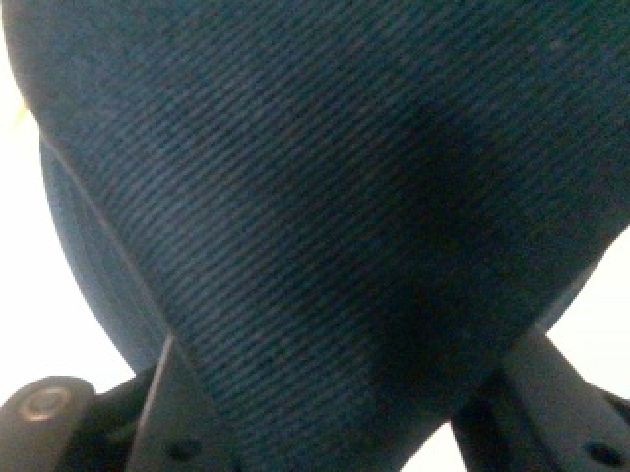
- More than 10 centimeters between the camera and the point at column 629, row 370?
(1) No
(2) Yes
- 2
- More than 11 centimeters between the camera and the point at column 621, row 443?
(1) Yes
(2) No
- 2
- More than 31 centimeters between the camera and the point at column 567, row 341?
(1) Yes
(2) No
- 2
- More than 11 centimeters between the camera and the point at column 8, row 242?
(1) Yes
(2) No
- 1
- More than 35 centimeters between the camera and the point at column 85, row 313?
(1) Yes
(2) No
- 2
